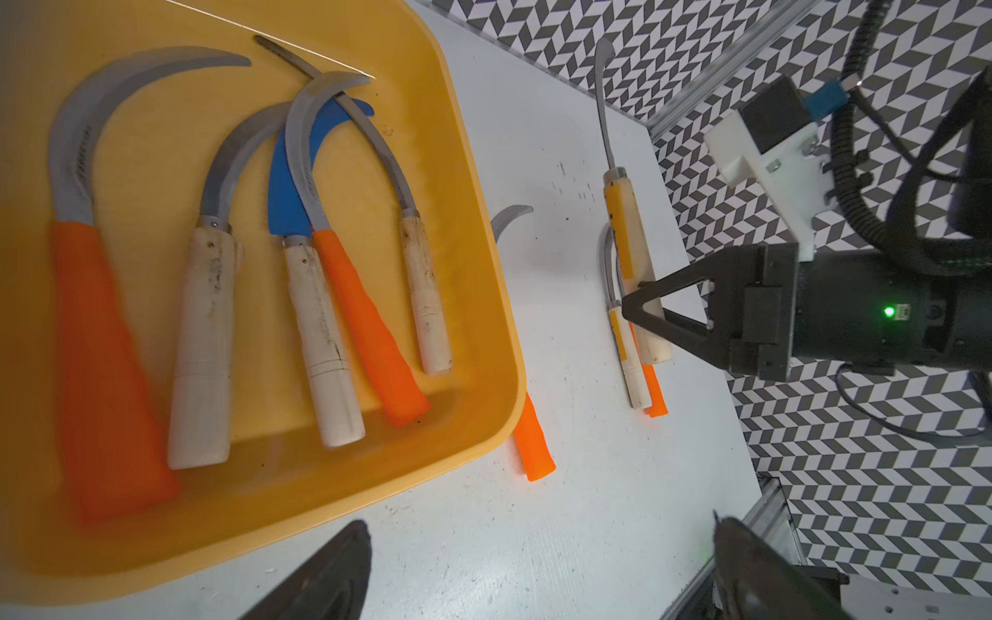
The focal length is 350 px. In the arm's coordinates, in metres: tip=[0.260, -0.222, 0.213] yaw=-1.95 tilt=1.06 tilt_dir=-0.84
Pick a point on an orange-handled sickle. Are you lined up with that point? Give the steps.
Orange-handled sickle: at (528, 433)
Spot straight below the gripper: (375, 507)
Offset right in the image: about 0.144 m
Offset up in the image: about 0.051 m
Image right, in the arm's axes = (cos(yaw), sin(yaw)) = (cos(-1.95), sin(-1.95)) = (-0.370, -0.929)
Image up, in the arm's axes = (-sin(yaw), cos(yaw)) = (0.929, -0.370)
Move = offset right * image right + offset up * image up = 0.144 * (-0.370, -0.929) + 0.051 * (0.929, -0.370) = (-0.006, -0.153) m
New position = tip + move = (0.260, -0.222) + (-0.006, -0.153) = (0.254, -0.375) m
Distance to move = sqrt((-0.006)^2 + (-0.153)^2) = 0.153 m
Lined up (within 0.02 m)? 0.153 >= 0.02, so no
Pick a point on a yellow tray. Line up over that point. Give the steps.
Yellow tray: at (284, 485)
Spot straight below the gripper: (375, 507)
Offset right in the image: about -0.036 m
Offset up in the image: about 0.010 m
Image right, in the arm's axes = (cos(yaw), sin(yaw)) = (cos(-1.95), sin(-1.95)) = (-0.370, -0.929)
Image up, in the arm's axes = (-sin(yaw), cos(yaw)) = (0.929, -0.370)
Move = offset right * image right + offset up * image up = -0.036 * (-0.370, -0.929) + 0.010 * (0.929, -0.370) = (0.023, 0.030) m
New position = tip + move = (0.260, -0.222) + (0.023, 0.030) = (0.283, -0.192) m
Distance to move = sqrt(0.023^2 + 0.030^2) = 0.038 m
Already lined up (within 0.02 m)? 0.038 >= 0.02, so no
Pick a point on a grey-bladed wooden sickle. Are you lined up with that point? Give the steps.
Grey-bladed wooden sickle: at (266, 121)
Spot straight below the gripper: (375, 507)
Offset right in the image: about -0.100 m
Offset up in the image: about 0.238 m
Image right, in the arm's axes = (cos(yaw), sin(yaw)) = (cos(-1.95), sin(-1.95)) = (-0.370, -0.929)
Image up, in the arm's axes = (-sin(yaw), cos(yaw)) = (0.929, -0.370)
Move = offset right * image right + offset up * image up = -0.100 * (-0.370, -0.929) + 0.238 * (0.929, -0.370) = (0.258, 0.005) m
New position = tip + move = (0.260, -0.222) + (0.258, 0.005) = (0.518, -0.217) m
Distance to move = sqrt(0.258^2 + 0.005^2) = 0.258 m
Lined up (within 0.02 m)? 0.258 >= 0.02, so no
